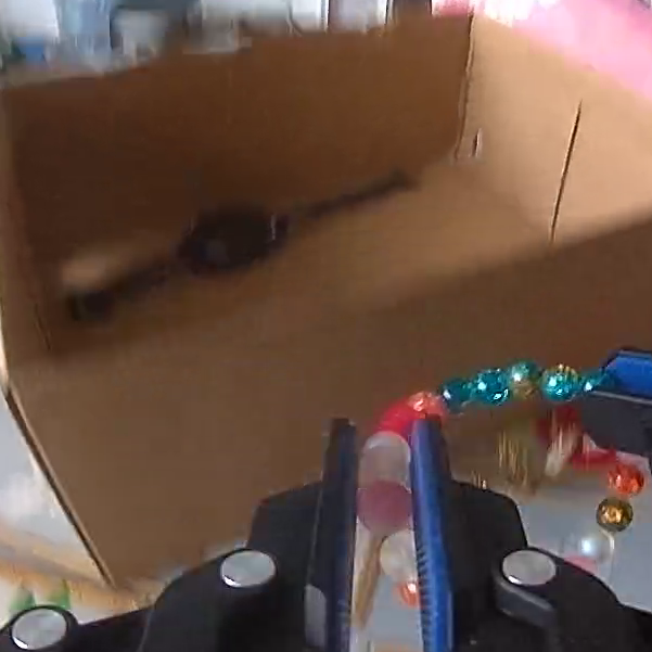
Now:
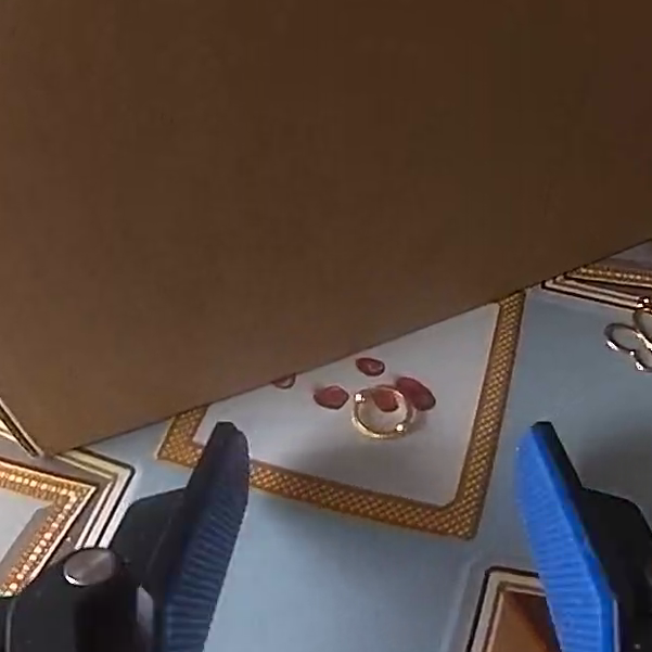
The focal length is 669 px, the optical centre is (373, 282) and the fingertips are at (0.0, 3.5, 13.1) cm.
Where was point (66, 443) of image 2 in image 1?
[129, 576]
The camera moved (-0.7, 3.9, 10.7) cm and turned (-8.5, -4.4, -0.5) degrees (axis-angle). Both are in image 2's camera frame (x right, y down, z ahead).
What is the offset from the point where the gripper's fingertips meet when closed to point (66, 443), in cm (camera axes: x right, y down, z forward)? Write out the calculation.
In image 1: (129, 576)
Lens distortion: too large to triangulate
Depth by eye ~ 13.0 cm
Right of the camera ~ -6.6 cm
Down from the camera ~ 3.5 cm
From the fingertips = (right, down, depth) - fingertips = (-6.6, 3.5, 13.0) - (0.0, 3.5, 13.1) = (-6.6, 0.0, -0.1) cm
Would closing now pinch that exact spot? no
